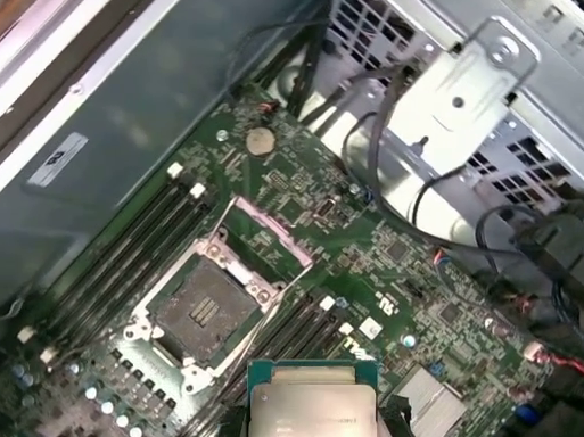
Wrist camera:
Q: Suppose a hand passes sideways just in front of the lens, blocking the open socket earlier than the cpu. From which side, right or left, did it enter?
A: Left
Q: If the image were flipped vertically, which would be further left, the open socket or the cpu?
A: The open socket
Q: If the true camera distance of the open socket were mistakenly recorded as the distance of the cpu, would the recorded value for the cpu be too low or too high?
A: Too high
